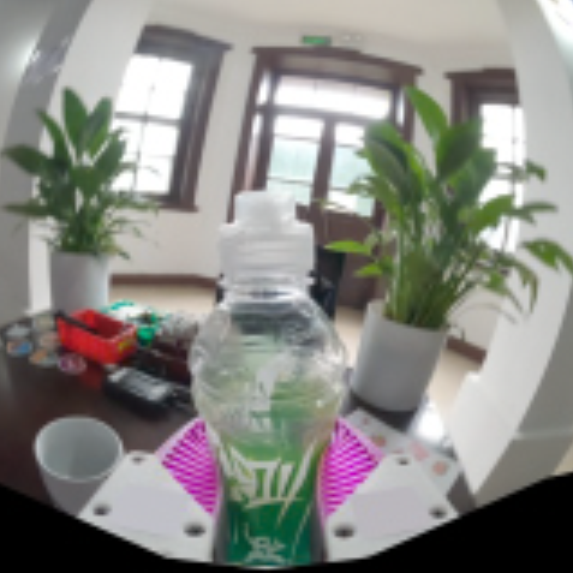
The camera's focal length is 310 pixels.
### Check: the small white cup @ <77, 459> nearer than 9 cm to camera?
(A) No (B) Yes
(A)

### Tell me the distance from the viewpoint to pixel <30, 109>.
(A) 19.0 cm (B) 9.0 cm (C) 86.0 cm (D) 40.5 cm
(C)

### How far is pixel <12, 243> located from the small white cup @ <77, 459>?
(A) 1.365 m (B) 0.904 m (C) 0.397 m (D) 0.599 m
(A)

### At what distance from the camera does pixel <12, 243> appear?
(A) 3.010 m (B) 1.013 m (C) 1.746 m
(B)

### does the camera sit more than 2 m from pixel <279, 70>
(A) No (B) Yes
(B)

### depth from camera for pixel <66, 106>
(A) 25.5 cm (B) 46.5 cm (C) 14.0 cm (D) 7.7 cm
(B)

